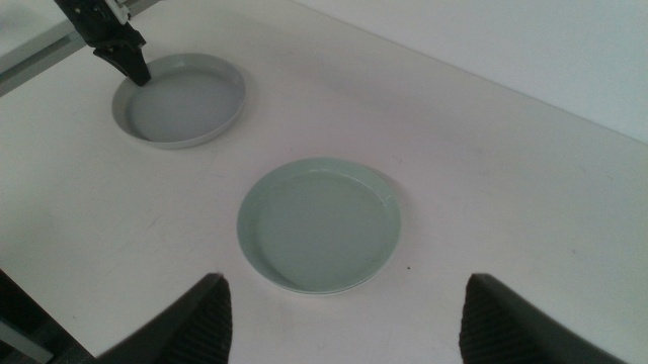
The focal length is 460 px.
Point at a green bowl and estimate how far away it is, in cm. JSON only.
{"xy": [319, 228], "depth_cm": 52.3}
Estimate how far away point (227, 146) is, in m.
0.612
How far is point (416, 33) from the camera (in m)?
0.720
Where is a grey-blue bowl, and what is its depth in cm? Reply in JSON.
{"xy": [182, 101], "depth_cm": 66.7}
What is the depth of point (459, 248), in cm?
50.5
